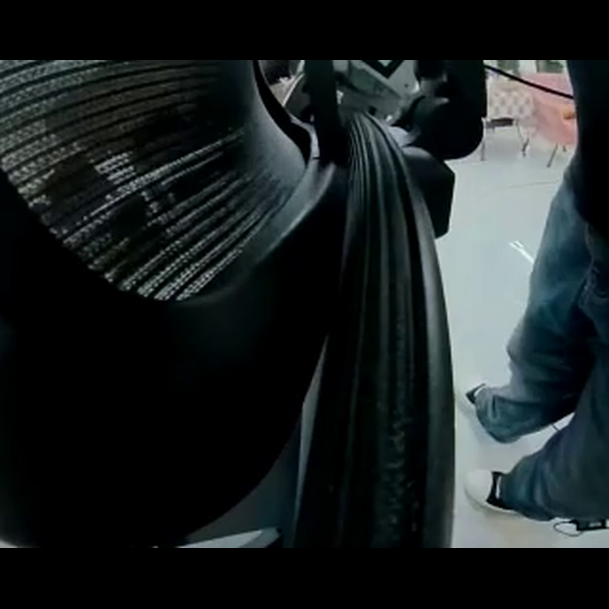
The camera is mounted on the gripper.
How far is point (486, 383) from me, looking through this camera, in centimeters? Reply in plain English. I'd estimate 97.9 centimetres.
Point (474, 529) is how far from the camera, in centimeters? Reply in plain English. Close to 60.5 centimetres.
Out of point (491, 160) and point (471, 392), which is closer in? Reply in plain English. Point (471, 392), I think.
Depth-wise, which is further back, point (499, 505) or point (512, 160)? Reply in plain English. Point (512, 160) lies farther out.
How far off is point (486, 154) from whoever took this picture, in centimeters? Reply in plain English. Approximately 263.3 centimetres.
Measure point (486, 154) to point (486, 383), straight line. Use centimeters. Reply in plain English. My estimate is 272.4 centimetres.
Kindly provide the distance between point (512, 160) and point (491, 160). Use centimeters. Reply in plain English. Somewhere around 22.3 centimetres.
